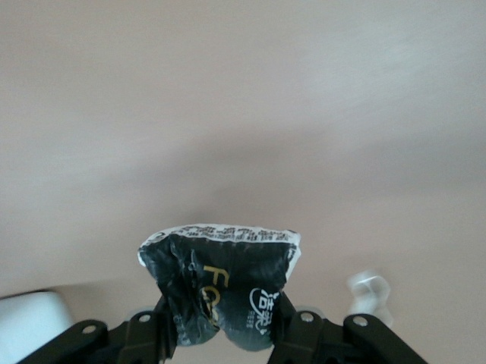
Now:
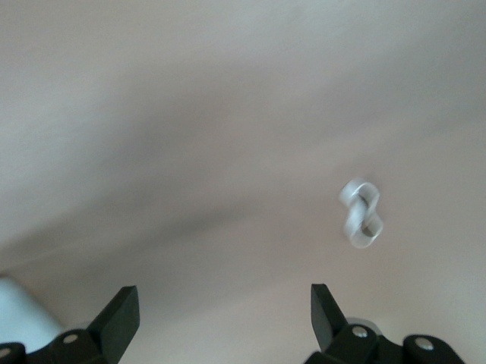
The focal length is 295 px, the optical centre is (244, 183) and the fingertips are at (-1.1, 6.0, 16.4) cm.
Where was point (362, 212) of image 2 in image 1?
[372, 302]
